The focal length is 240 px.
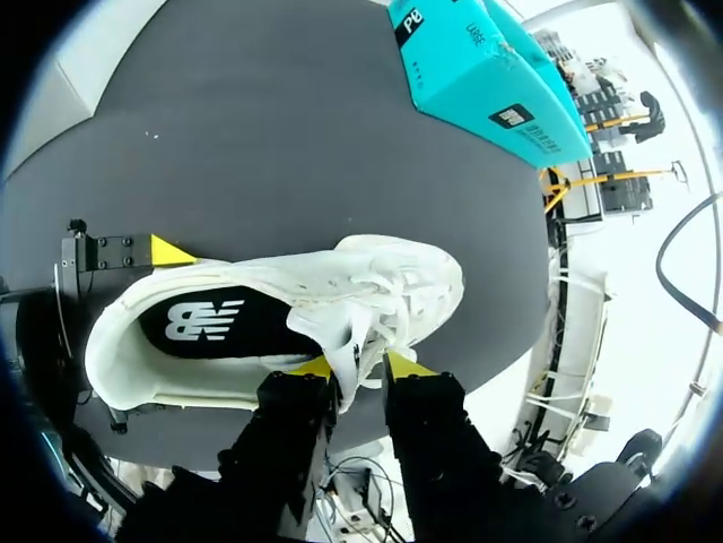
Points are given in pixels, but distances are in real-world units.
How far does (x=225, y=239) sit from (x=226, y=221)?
1.5 cm

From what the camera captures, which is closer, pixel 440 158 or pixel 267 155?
pixel 267 155

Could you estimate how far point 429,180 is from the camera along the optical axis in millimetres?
264

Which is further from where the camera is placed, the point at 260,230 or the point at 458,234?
the point at 458,234

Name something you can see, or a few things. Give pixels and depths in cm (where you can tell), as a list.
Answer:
- shoe tongue (359, 339)
- black insole (209, 321): 13.4 cm

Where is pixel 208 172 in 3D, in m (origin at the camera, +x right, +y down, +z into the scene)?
(-0.133, -0.081, 0.163)

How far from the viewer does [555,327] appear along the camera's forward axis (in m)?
2.192

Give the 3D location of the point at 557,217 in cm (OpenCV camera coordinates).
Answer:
(221.9, -56.2, 203.1)

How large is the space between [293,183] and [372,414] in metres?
0.253

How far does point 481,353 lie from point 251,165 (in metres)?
0.379

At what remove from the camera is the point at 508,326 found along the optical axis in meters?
0.349

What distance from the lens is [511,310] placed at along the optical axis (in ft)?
1.151

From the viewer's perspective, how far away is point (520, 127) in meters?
0.262

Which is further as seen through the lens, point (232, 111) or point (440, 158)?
point (440, 158)

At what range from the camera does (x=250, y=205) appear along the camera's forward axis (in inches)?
7.12

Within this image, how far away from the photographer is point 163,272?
0.374 ft

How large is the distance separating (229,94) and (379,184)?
18.6 centimetres

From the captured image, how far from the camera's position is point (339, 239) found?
0.216 m
